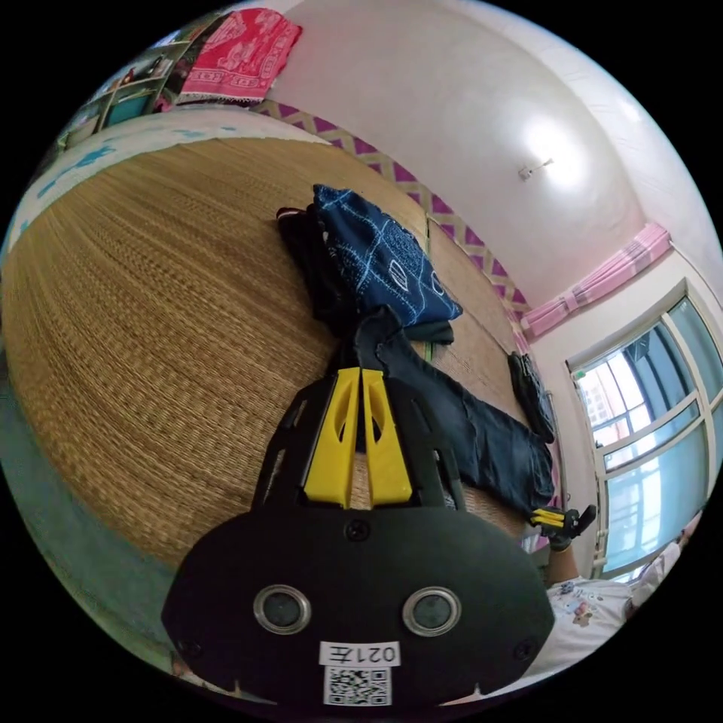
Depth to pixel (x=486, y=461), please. 42.7 cm.
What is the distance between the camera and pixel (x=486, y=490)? 39.9 cm.
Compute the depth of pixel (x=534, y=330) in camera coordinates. 179.3 cm.
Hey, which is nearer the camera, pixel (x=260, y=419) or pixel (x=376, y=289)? Pixel (x=260, y=419).
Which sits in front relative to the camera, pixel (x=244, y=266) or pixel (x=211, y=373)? Pixel (x=211, y=373).
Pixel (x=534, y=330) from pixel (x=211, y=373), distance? 253.9 cm.
